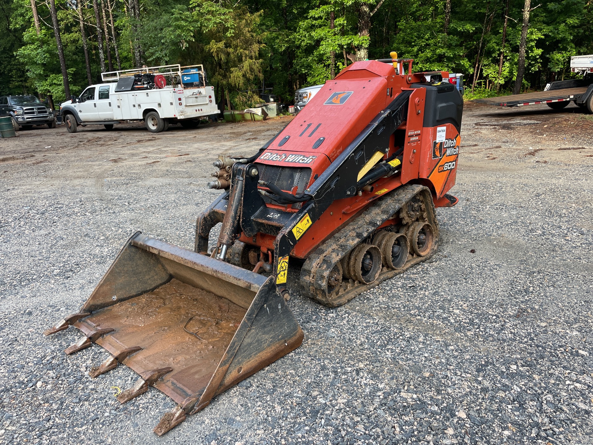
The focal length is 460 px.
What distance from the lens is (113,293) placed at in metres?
4.01

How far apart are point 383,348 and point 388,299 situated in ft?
2.67

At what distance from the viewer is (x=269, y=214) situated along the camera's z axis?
4.13 meters

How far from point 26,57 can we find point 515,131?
2927 cm

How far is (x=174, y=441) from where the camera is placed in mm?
2654

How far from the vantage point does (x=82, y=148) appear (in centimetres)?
1530

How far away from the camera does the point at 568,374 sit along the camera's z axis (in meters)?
3.09

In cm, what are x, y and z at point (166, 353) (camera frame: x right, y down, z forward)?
(-95, 95, 333)

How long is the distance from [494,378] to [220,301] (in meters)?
2.18

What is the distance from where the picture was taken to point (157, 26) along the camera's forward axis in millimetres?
21016

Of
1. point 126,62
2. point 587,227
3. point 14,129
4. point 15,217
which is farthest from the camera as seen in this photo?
point 126,62

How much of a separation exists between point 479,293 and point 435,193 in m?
1.46

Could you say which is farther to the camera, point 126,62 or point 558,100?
point 126,62

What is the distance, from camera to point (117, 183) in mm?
9680

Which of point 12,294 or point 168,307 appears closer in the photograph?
point 168,307

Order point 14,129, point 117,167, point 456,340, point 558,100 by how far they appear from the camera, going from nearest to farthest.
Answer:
point 456,340
point 117,167
point 558,100
point 14,129

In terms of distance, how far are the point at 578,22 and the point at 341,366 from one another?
82.6 feet

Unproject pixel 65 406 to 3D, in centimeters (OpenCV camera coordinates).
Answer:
(-151, 120, 301)

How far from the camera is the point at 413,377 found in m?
3.13

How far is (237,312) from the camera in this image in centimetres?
376

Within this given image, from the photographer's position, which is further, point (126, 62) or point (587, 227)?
point (126, 62)

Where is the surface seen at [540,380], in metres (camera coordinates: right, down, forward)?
(1.62, 1.05, 3.04)

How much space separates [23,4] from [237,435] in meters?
40.6
